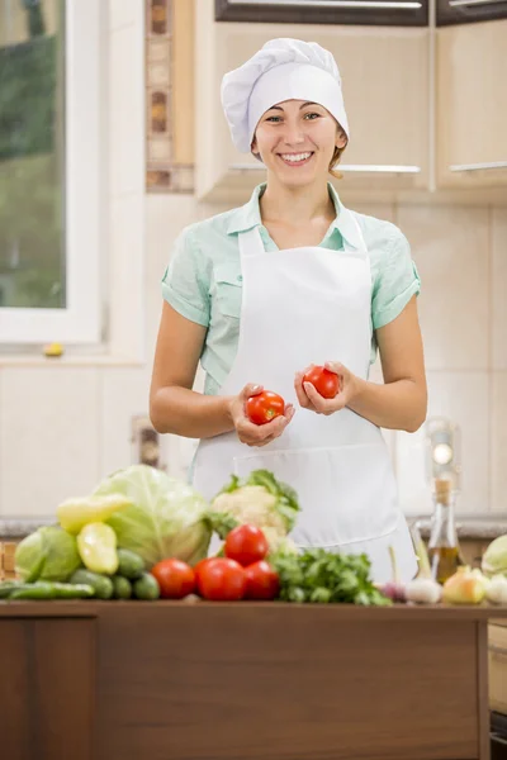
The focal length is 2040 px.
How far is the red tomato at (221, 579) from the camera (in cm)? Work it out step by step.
Opposite edges: (195, 579), (247, 579)
Real size: about 7.5 cm
Size in pixels = 247 - 195 = 52 px
Distance from the camera = focal length * real size / size in pixels = 2040 * 7.5 / 52 = 294.2 cm
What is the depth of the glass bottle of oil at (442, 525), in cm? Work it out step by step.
Opposite edges: (435, 479), (448, 578)
Real size: about 15.8 cm
Size in pixels = sqrt((448 - 435)^2 + (578 - 479)^2) = 100 px
Distance from the camera = focal length * real size / size in pixels = 2040 * 15.8 / 100 = 322.3 cm
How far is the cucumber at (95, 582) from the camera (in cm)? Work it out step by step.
Opposite edges: (70, 577), (113, 592)
Real size: about 6.7 cm
Size in pixels = sqrt((113 - 70)^2 + (592 - 577)^2) = 46 px
Distance from the camera = focal length * real size / size in pixels = 2040 * 6.7 / 46 = 297.1 cm
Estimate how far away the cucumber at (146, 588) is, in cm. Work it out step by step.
Opposite edges: (146, 572), (146, 600)
Real size: about 4.2 cm
Size in pixels = 600 - 572 = 28 px
Distance from the camera = focal length * real size / size in pixels = 2040 * 4.2 / 28 = 306.0 cm
